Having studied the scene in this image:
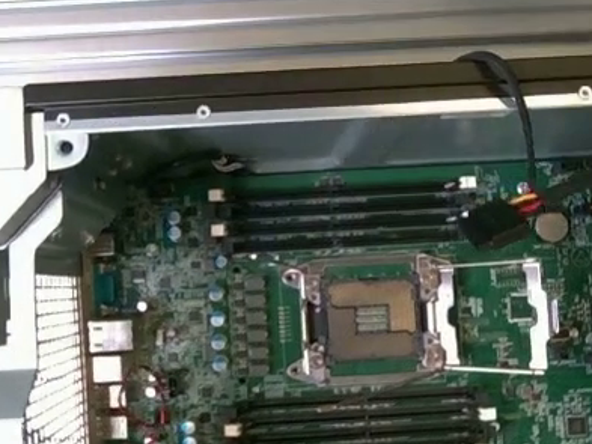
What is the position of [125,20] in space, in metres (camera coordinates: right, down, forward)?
(-0.111, -0.131, 0.390)

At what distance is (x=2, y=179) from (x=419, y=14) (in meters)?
0.292

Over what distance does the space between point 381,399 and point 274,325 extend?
0.078 meters

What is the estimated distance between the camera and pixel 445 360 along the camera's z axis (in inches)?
13.93

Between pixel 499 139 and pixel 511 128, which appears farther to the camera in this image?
pixel 499 139

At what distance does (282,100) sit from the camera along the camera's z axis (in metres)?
0.215

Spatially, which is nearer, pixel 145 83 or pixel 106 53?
pixel 145 83

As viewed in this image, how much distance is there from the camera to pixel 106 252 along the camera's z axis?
13.05 inches

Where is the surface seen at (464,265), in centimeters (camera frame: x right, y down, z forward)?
(10.2, 2.7, 36.2)

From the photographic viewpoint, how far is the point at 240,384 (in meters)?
0.350

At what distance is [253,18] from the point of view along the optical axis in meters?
0.393

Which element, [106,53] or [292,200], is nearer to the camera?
[292,200]

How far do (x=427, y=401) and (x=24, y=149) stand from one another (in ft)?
0.862

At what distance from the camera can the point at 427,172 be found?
36.5 centimetres

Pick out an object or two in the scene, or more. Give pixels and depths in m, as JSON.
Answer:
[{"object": "bare CPU socket", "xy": [372, 324], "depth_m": 0.357}, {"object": "motherboard", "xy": [398, 271], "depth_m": 0.362}]

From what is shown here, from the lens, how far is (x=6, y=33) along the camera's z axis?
386mm

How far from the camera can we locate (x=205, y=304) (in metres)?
0.354

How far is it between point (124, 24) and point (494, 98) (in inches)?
10.38
